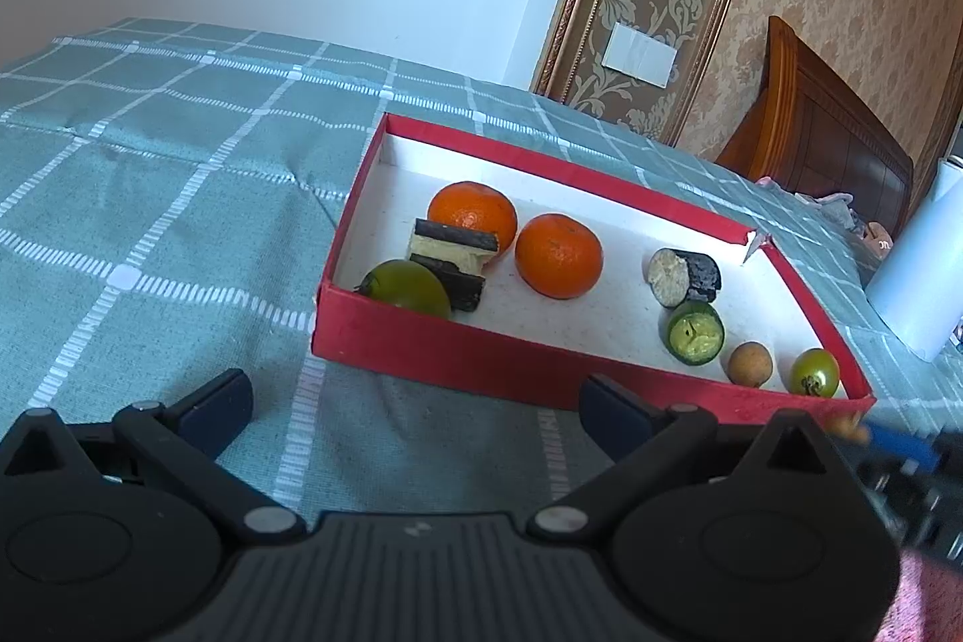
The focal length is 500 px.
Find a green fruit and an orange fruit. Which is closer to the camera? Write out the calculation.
Green fruit: pixel (405, 284), depth ≈ 17.4 cm
Orange fruit: pixel (557, 254), depth ≈ 22.8 cm
Comparison: 17.4 < 22.8
Closer: green fruit
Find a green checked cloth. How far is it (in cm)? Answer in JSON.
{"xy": [116, 215], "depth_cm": 20.9}
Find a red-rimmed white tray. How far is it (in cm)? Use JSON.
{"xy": [528, 347], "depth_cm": 16.1}
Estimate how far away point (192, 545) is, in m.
0.051
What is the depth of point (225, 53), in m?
0.443
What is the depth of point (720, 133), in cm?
106.3
